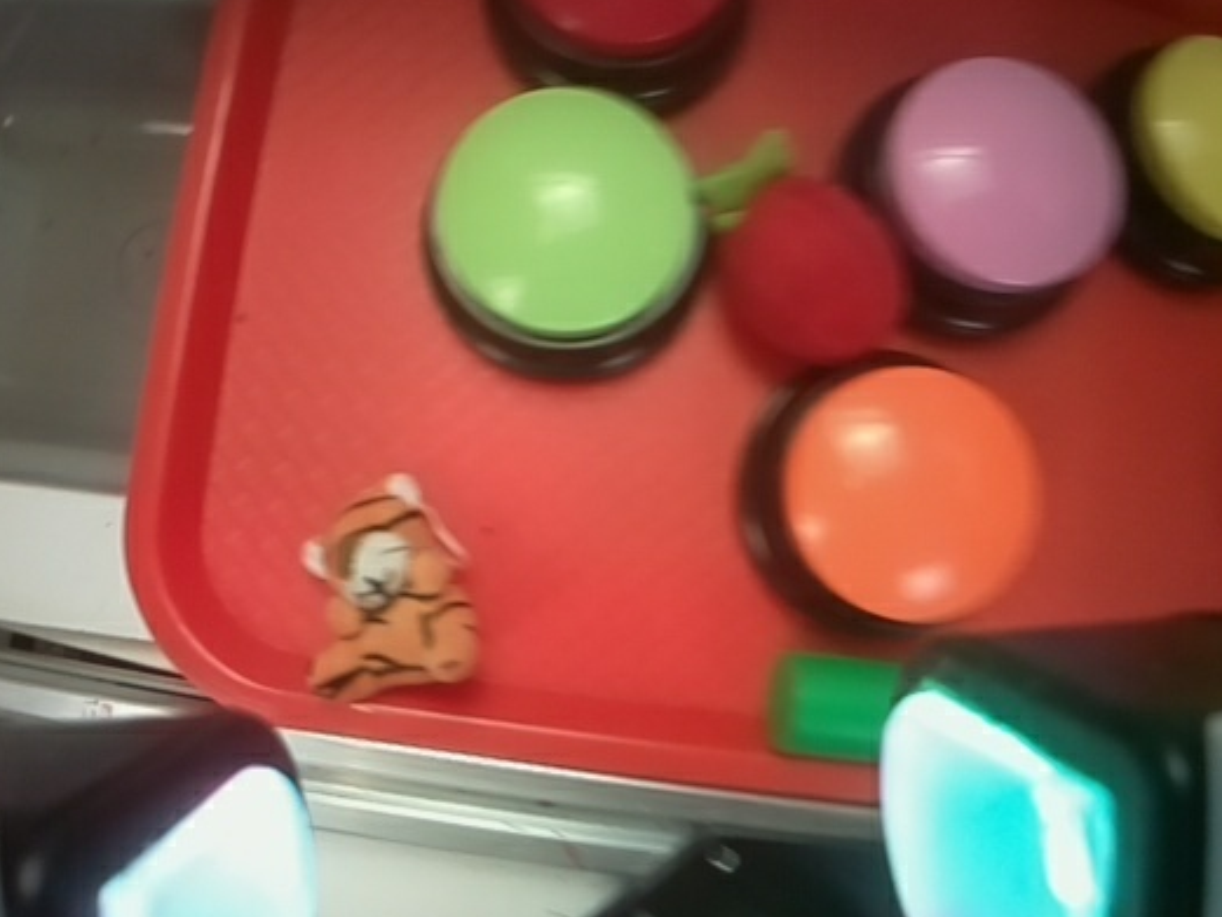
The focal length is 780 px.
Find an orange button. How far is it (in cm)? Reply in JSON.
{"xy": [913, 481], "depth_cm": 22.6}
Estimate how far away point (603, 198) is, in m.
0.223
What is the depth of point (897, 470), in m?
0.226
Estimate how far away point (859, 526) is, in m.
0.225
